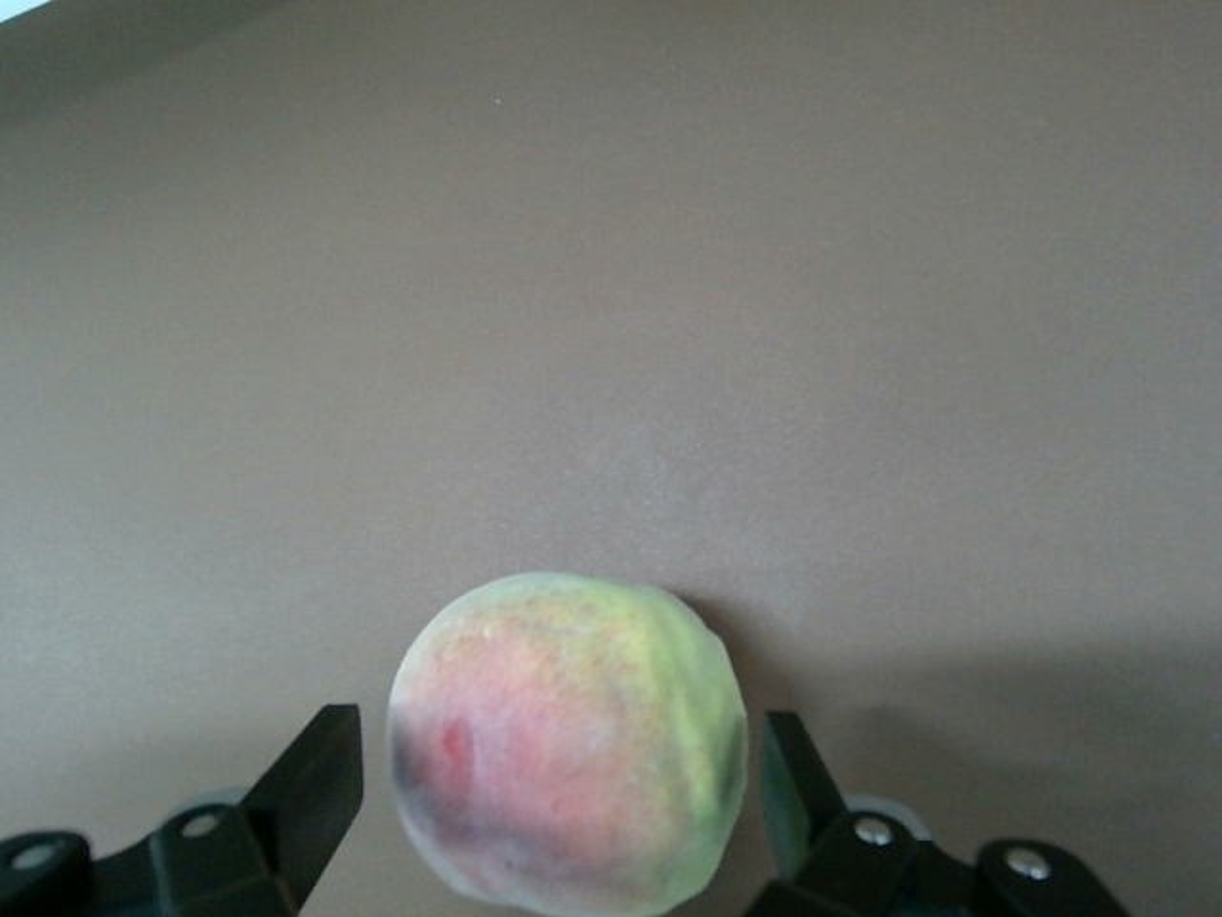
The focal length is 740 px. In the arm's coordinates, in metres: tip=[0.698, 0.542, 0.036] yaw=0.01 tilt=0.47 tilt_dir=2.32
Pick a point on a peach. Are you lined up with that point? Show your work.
Peach: pixel (566, 725)
Going straight down, the gripper lands at: (567, 730)
Error right in the image ≈ 0.013 m
Error up in the image ≈ 0.006 m
Image right, in the arm's axes = (cos(yaw), sin(yaw)) = (cos(0.01), sin(0.01)) = (1.000, 0.010)
Image up, in the arm's axes = (-sin(yaw), cos(yaw)) = (-0.010, 1.000)
Move = error right × image right + error up × image up = 0.013 × (1.000, 0.010) + 0.006 × (-0.010, 1.000) = (0.013, 0.006) m
Goal = tip + move = (0.698, 0.542) + (0.013, 0.006) = (0.711, 0.548) m
Length of the move = √(0.013² + 0.006²) = 0.014 m
Lined up (within 0.02 m)? 0.014 < 0.02, so yes
